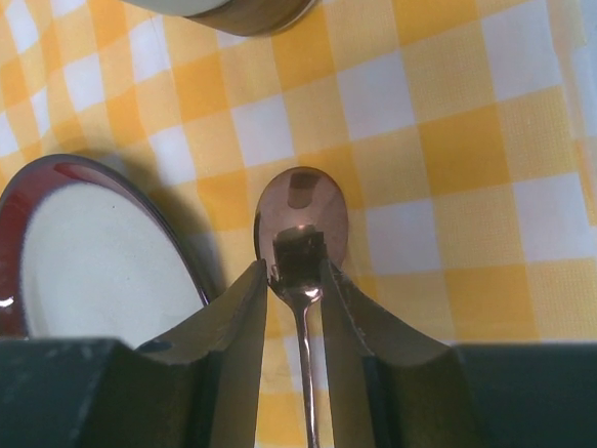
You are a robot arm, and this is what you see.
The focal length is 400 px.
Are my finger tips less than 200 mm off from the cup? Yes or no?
yes
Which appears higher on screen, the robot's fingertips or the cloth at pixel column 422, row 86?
the cloth at pixel column 422, row 86
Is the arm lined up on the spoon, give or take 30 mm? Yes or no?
yes
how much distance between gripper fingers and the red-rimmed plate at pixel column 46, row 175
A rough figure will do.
~162 mm
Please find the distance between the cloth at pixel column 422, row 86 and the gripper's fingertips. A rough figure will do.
~78 mm
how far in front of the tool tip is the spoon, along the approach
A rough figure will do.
~12 mm
